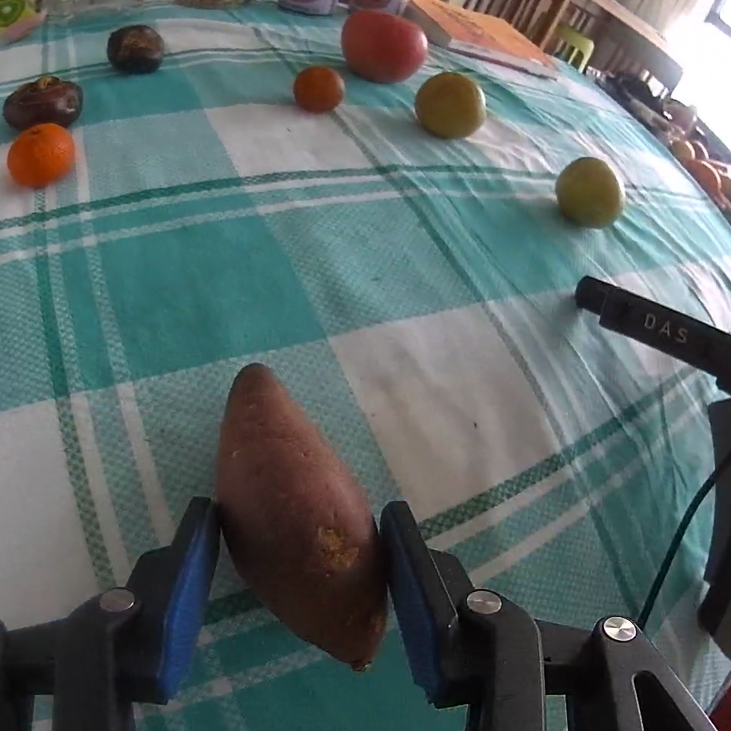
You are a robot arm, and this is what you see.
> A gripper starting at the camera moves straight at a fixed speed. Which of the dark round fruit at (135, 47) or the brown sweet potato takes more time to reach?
the dark round fruit
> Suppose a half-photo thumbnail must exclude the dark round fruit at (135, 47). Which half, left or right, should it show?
right
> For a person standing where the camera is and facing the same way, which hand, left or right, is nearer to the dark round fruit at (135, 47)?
left
